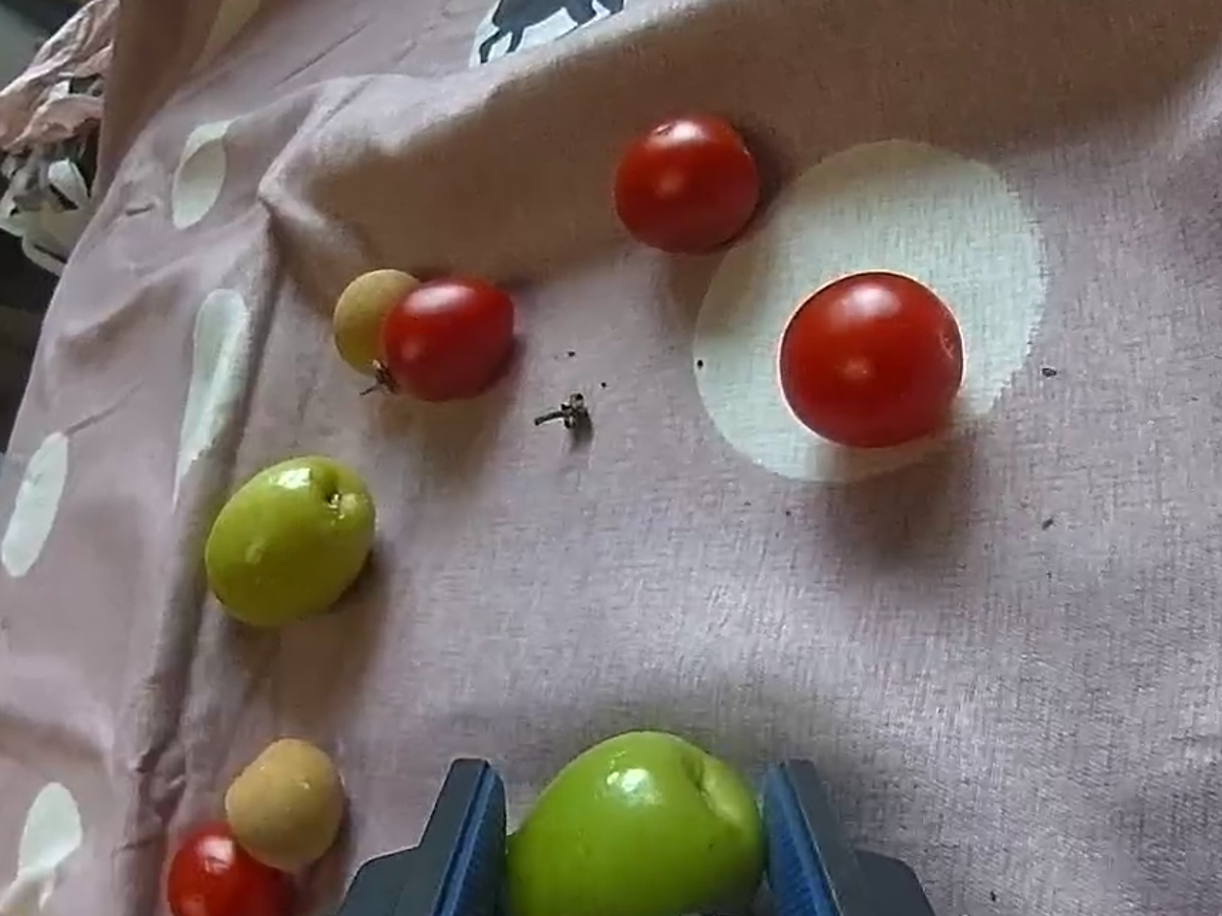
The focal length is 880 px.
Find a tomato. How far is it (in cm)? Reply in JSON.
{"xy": [872, 350], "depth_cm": 12.2}
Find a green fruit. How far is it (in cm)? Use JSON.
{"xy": [288, 542], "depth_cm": 17.9}
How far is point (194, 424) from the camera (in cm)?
24.0
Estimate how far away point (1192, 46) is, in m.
0.112
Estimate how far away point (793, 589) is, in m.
0.140
